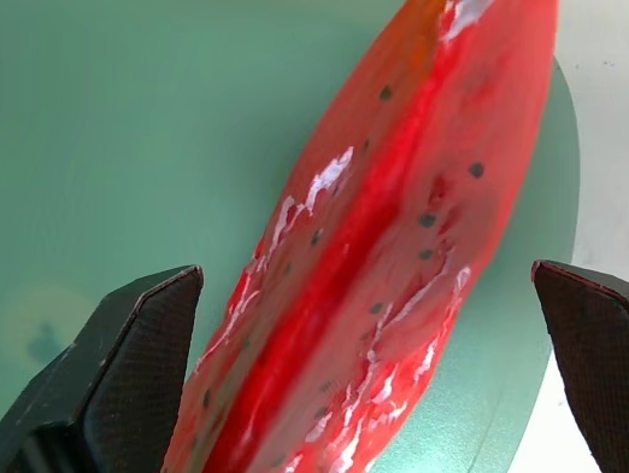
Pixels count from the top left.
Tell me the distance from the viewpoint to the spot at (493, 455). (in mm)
About 132 mm.
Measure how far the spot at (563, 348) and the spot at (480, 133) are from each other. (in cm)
Estimated: 4.4 cm.
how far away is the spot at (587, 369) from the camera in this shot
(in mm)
Roughly 82 mm from the viewpoint.
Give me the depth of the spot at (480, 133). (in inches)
Estimated at 3.3 in.
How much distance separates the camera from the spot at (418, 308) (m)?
0.097 m from the camera.
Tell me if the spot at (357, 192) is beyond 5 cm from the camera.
Yep
